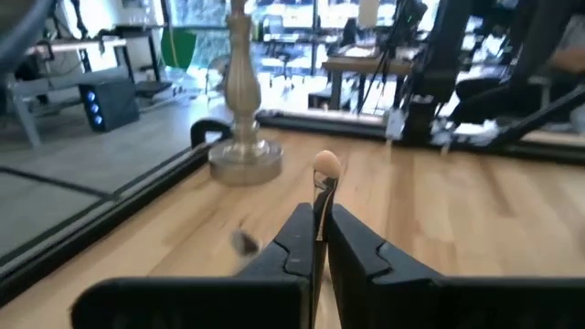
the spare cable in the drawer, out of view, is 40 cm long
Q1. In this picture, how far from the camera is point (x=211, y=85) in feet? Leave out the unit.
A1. 13.9

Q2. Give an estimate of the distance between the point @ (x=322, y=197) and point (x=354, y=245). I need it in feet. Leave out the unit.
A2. 0.1

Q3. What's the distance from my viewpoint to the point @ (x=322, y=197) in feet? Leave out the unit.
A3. 0.3

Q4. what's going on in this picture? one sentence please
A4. a black gripper reaches out over a light wooden tabletop, with a round metal base and post standing on it and a blurry, bright room with desks behind.

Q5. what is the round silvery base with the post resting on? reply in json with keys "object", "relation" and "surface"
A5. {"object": "round silvery base with a post", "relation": "on", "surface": "wooden tabletop"}

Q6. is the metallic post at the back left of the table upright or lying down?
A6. upright

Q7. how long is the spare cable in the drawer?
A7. the spare cable is 40 cm long.

